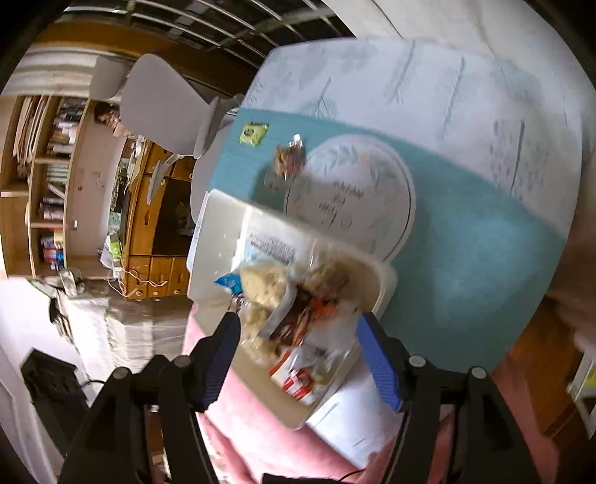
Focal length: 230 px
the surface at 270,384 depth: 12.0 inches
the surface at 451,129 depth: 7.6 inches
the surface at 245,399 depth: 25.0 inches
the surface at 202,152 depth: 20.5 inches
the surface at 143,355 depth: 51.9 inches
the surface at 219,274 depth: 16.7 inches
